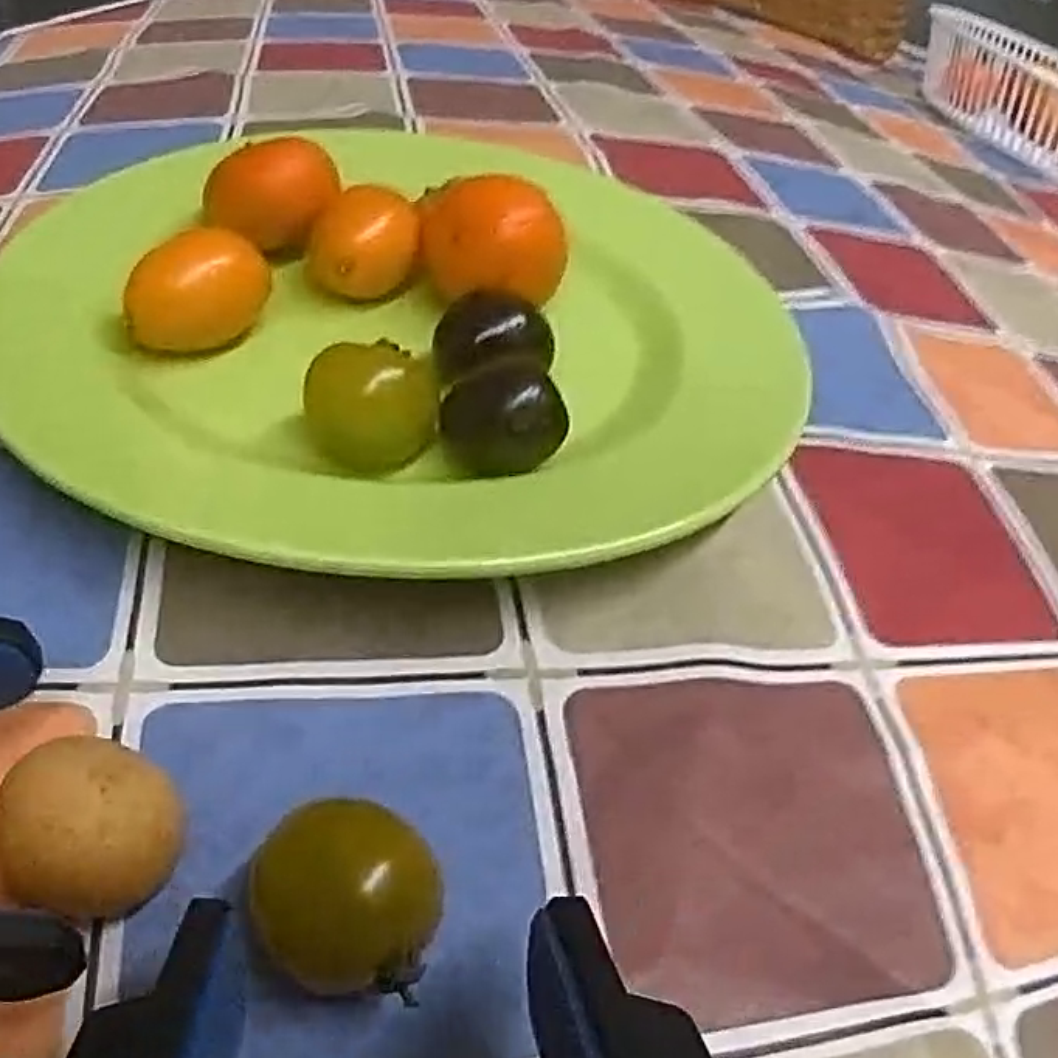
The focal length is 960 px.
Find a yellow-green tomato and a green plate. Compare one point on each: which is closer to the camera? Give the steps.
Yellow-green tomato: at (342, 874), depth ≈ 12.6 cm
Green plate: at (686, 377), depth ≈ 22.5 cm
Compare the depths: 12.6 < 22.5
Closer to the camera: yellow-green tomato
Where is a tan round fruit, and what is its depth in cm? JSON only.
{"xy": [82, 812], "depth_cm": 12.8}
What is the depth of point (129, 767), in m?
0.135
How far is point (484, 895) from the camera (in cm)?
15.0
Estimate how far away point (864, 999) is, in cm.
14.0
